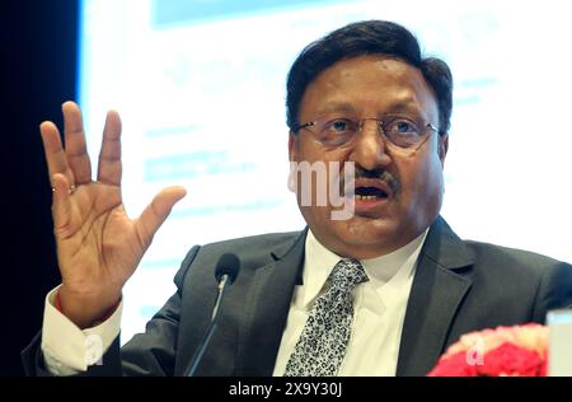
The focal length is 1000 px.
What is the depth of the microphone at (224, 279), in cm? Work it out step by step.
Edge pixels: (233, 253), (184, 374)
True size parallel to the image plane: about 29.9 cm
Size in the image = sqrt((233 - 184)^2 + (374 - 253)^2) = 131 px
Distance from the camera = focal length * true size / size in the image = 1000 * 29.9 / 131 = 228.2 cm
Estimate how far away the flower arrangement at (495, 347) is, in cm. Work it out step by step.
Edge pixels: (428, 372), (547, 372)
True size parallel to the image plane: about 21.0 cm
Size in the image = 547 - 428 = 119 px
Distance from the camera = focal length * true size / size in the image = 1000 * 21.0 / 119 = 176.5 cm
